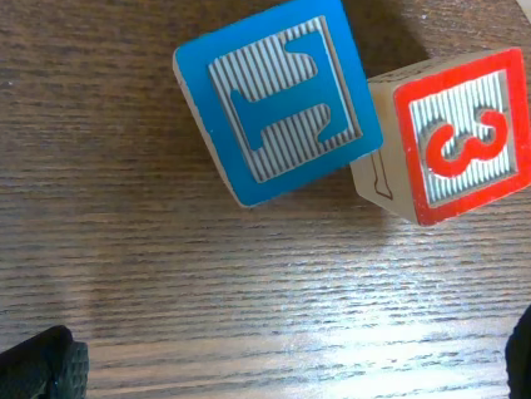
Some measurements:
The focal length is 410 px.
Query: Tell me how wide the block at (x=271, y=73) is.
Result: 31 mm
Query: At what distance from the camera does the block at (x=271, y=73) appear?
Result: 70 mm
